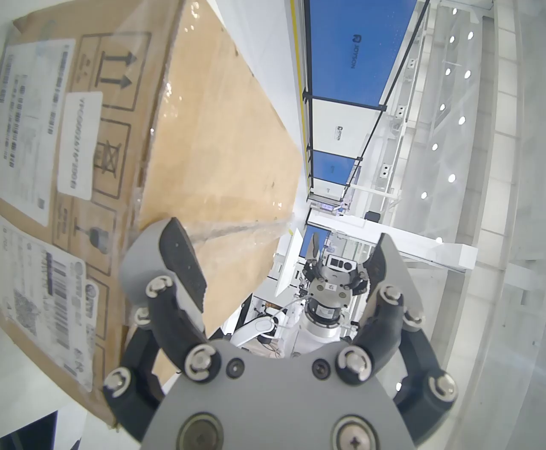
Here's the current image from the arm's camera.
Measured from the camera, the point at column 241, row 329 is 1.957 metres away.
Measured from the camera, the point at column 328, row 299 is 0.348 metres away.
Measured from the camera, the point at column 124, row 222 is 0.089 metres away.
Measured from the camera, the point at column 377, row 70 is 2.204 metres away.
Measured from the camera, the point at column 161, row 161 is 0.091 metres away.
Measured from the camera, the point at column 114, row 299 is 0.096 metres away.
